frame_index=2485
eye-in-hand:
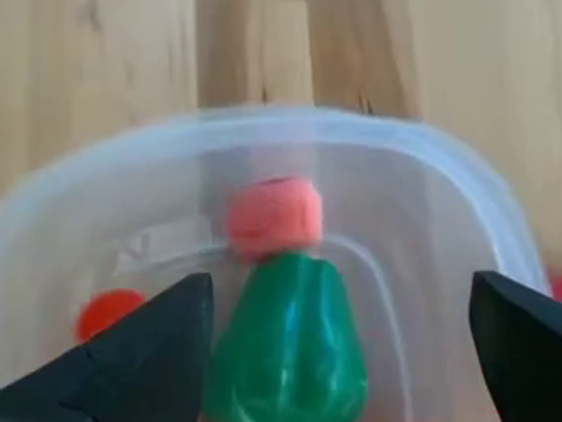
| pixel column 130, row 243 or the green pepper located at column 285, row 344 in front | The green pepper located at column 285, row 344. |
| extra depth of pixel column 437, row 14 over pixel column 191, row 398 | 145mm. |
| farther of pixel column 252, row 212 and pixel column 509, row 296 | Pixel column 252, row 212. |
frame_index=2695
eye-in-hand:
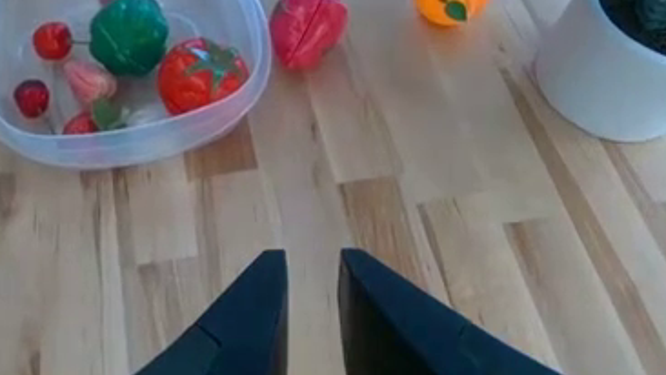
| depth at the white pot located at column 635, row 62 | 360mm. |
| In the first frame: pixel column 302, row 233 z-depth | 178mm. |
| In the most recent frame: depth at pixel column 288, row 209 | 358mm. |
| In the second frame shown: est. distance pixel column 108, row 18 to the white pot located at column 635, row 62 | 313mm. |
